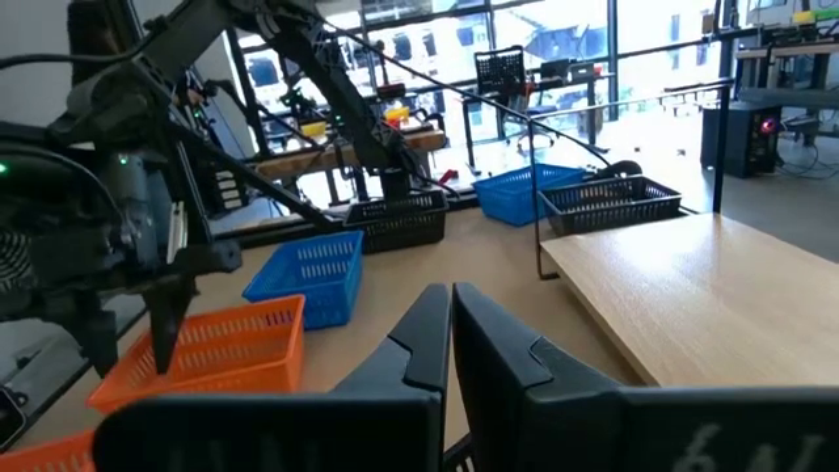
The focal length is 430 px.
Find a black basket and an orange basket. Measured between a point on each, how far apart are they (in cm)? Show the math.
Black basket: at (400, 223), depth ≈ 65.2 cm
Orange basket: at (237, 355), depth ≈ 43.8 cm
Difference in the image plane ≈ 21.3 cm
Depth difference = 65.2 - 43.8 = 21.4 cm
Straight-line distance = √(difference in the image plane² + depth difference²) = √(21.3² + 21.4²) = 30.2 cm
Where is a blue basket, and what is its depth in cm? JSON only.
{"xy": [312, 268], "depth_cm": 58.4}
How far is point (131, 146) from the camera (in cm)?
38.4
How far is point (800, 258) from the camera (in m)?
0.37
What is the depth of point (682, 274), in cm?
38.1
